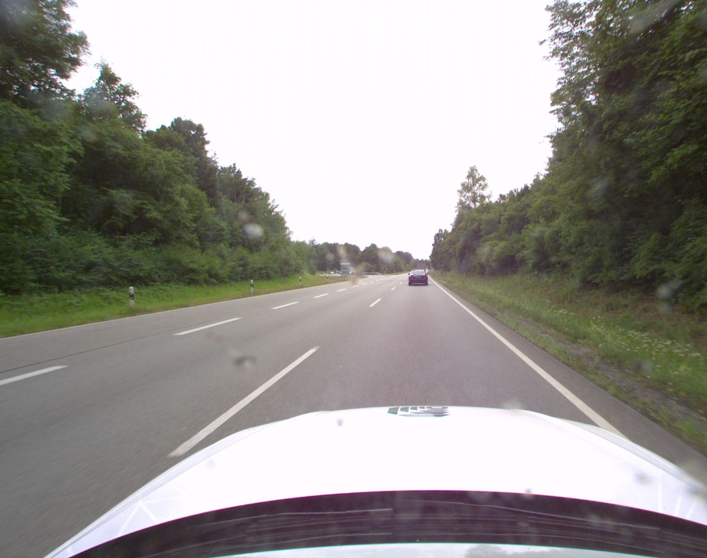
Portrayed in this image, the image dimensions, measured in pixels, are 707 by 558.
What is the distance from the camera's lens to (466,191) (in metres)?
66.8

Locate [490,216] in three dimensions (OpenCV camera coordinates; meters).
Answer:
(14.46, -6.55, 36.92)

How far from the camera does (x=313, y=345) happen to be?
25.7ft

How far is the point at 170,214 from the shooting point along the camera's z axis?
88.3 ft

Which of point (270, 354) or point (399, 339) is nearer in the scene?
point (270, 354)

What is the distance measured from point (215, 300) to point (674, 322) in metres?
20.0

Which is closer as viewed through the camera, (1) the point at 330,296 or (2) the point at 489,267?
(1) the point at 330,296

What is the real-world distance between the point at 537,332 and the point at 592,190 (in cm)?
599

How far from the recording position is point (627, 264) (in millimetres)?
10569

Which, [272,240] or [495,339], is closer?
[495,339]

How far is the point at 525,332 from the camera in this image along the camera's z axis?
7806mm

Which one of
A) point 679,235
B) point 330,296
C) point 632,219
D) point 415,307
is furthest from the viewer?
point 330,296

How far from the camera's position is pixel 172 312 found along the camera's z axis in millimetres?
15854

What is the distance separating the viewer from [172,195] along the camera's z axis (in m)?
25.7

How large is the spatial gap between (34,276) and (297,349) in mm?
15041

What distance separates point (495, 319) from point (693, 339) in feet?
15.8

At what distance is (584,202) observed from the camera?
15.1 metres

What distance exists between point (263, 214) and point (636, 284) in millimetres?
49697

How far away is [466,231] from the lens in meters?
45.7

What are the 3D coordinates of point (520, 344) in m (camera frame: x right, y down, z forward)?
(3.29, 1.28, 6.86)

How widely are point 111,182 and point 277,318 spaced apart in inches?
761

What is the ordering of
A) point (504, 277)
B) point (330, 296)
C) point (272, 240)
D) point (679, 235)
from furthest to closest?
point (272, 240)
point (504, 277)
point (330, 296)
point (679, 235)

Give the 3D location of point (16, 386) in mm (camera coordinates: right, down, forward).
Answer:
(-4458, 1420, 5862)
